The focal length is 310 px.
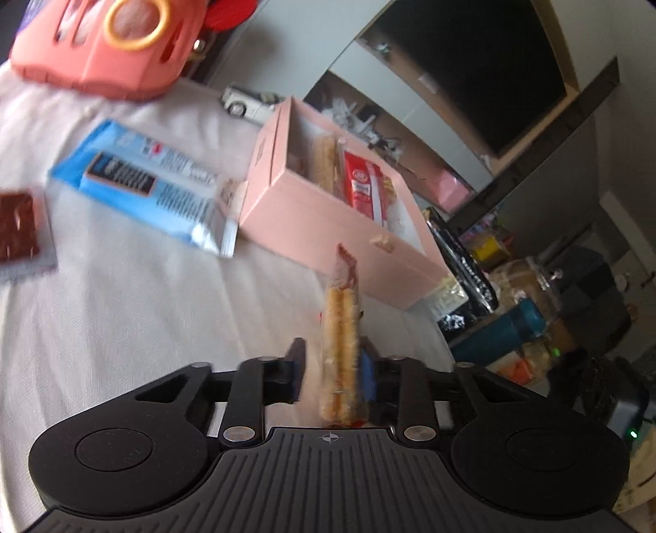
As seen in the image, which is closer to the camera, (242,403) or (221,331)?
(242,403)

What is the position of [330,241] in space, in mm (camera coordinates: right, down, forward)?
(1, -23, 244)

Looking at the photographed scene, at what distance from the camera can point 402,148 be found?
2.110 metres

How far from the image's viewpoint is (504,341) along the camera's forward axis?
1.447 feet

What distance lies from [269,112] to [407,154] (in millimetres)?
2047

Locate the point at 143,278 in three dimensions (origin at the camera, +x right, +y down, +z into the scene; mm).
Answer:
(-108, 4, 156)

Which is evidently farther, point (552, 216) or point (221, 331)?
point (552, 216)

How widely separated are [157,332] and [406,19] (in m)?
1.752

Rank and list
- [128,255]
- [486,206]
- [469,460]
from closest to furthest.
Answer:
[469,460], [128,255], [486,206]

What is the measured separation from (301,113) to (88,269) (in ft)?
0.990

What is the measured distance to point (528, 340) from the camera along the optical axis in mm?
422

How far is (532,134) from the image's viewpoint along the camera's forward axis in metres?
1.991

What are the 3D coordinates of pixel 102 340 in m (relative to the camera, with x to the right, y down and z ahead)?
(-0.112, 0.035, 0.119)

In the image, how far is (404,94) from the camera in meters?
1.459

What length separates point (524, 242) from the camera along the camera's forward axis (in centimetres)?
365.0

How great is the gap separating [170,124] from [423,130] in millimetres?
1801

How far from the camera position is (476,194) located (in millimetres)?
2413

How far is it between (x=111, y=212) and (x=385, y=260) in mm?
221

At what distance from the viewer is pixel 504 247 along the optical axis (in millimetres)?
3434

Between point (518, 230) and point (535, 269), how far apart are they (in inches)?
122.76

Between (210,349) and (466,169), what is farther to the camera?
(466,169)

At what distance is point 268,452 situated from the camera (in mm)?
55

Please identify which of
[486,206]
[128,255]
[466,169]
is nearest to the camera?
[128,255]
